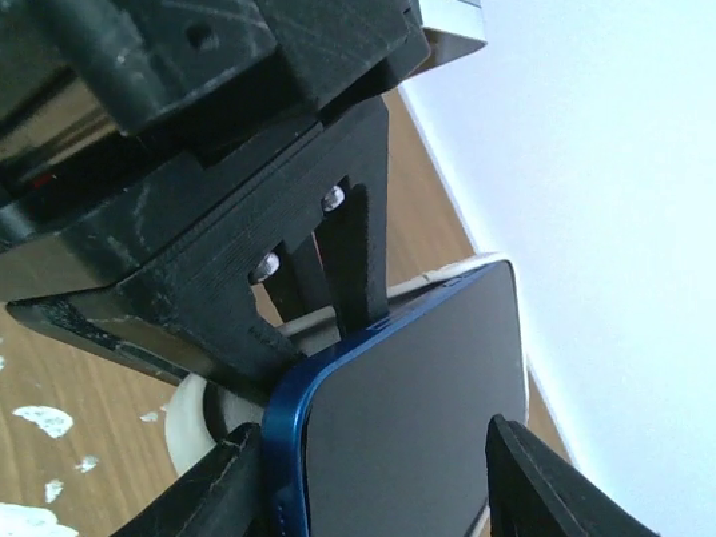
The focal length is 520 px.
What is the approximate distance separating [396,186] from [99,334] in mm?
461

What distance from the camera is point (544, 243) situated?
549 mm

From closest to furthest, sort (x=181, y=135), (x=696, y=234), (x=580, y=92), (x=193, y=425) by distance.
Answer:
(x=181, y=135) → (x=193, y=425) → (x=696, y=234) → (x=580, y=92)

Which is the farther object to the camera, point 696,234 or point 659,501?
point 659,501

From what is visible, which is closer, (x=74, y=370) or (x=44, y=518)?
(x=44, y=518)

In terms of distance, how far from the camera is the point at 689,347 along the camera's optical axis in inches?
18.28

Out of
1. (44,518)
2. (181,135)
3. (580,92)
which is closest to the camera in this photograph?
(181,135)

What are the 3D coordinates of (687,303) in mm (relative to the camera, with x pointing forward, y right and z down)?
(460, 300, 32)

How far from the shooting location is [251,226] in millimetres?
82

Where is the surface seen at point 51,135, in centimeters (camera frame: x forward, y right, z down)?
(6.2, -3.6, -1.5)

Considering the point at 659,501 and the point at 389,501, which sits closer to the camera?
the point at 389,501

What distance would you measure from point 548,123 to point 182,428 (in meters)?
0.516

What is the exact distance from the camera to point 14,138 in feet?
0.205

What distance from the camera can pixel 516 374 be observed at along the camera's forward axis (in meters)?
0.197

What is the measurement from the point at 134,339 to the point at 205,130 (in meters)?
0.035

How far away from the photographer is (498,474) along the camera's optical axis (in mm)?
88

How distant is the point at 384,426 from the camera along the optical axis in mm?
107

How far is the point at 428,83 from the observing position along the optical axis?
0.619 metres

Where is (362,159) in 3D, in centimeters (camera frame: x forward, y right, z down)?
(10.4, 0.1, -2.2)

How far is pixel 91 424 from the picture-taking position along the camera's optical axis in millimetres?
290

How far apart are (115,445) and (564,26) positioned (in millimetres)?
513

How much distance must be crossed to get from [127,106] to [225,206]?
31mm

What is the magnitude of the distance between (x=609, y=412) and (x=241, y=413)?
53.1cm
